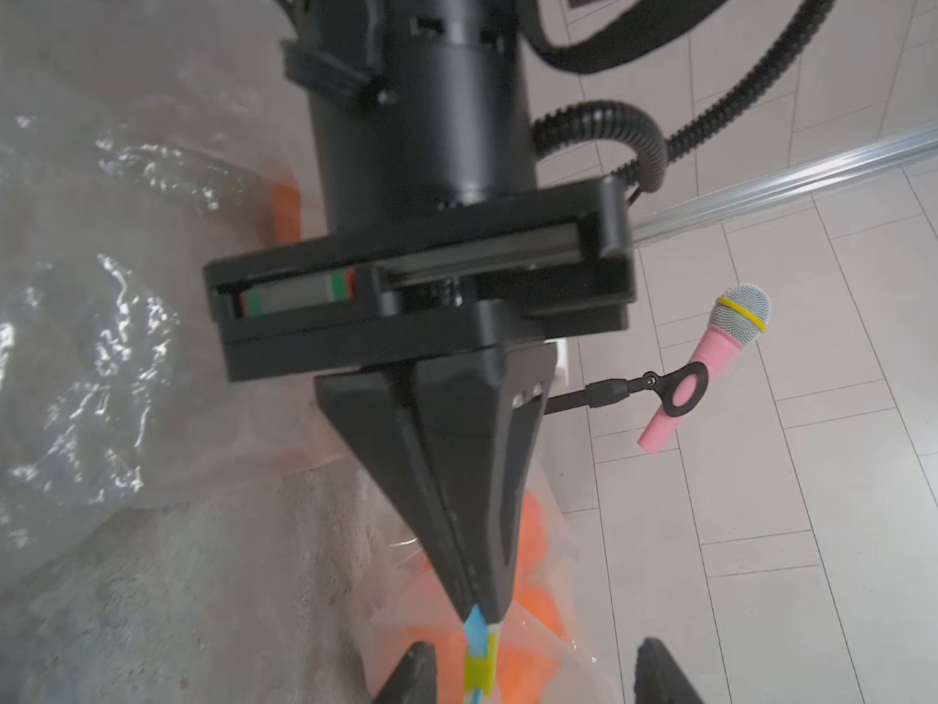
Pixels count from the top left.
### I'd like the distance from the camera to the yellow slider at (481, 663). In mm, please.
It's roughly 141 mm from the lens.

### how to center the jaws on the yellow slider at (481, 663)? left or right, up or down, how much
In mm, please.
That's 18 mm left and 45 mm down.

